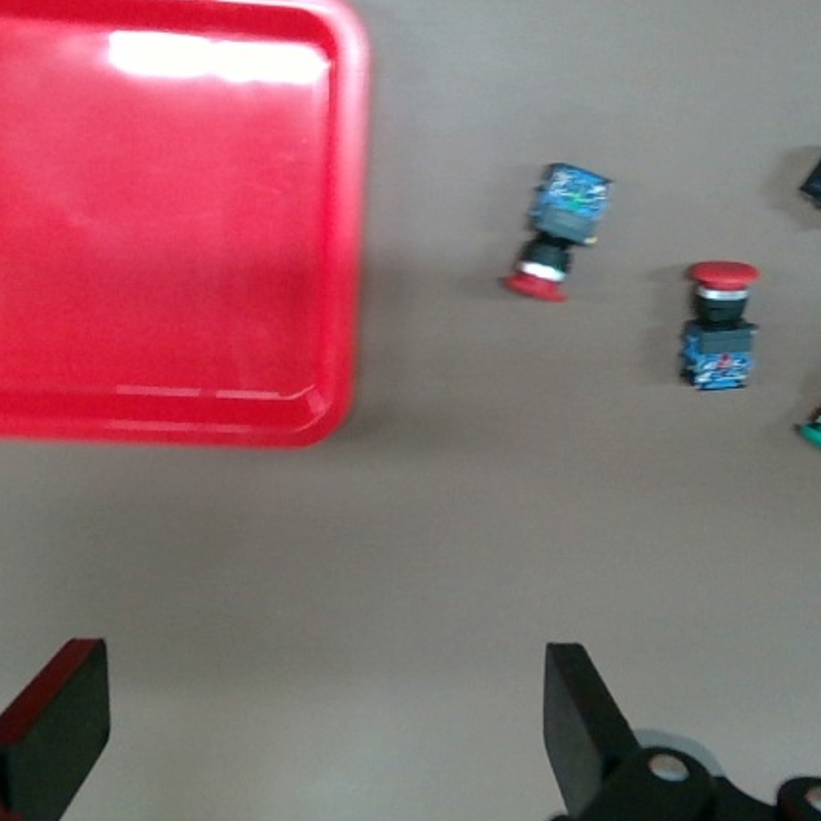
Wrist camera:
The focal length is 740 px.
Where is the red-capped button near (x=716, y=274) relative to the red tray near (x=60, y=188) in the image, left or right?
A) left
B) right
B)
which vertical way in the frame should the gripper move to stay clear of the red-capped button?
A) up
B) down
B)
